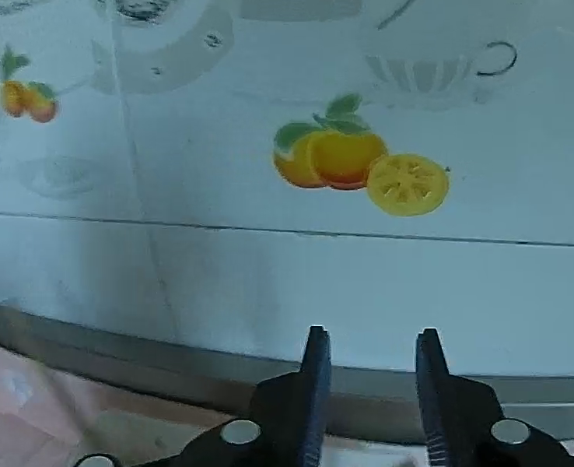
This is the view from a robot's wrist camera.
1. Find the depth of the surface at (303, 122). Use centimetres.
26.0 centimetres
2. Depth of the surface at (277, 254) from the viewer? Use centimetres.
30.7 centimetres
3. Could you figure out which of the surface at (282, 273) and the surface at (492, 207) is farther away?
the surface at (282, 273)
4. I need the actual distance from the surface at (303, 122) to the surface at (492, 207), not the on-screen one. Use centimetres.
11.6 centimetres
5. Compute the depth of the surface at (233, 321) in camera coordinates. Use centimetres.
34.7 centimetres
6. depth from camera for the surface at (50, 117)
Use centimetres.
31.0 centimetres
7. How far does the camera sit from the surface at (71, 247)? Use centimetres.
36.3 centimetres
8. Taking depth into account, what's the distance between the surface at (233, 321) and the surface at (277, 254)? Use centimetres.
7.3 centimetres
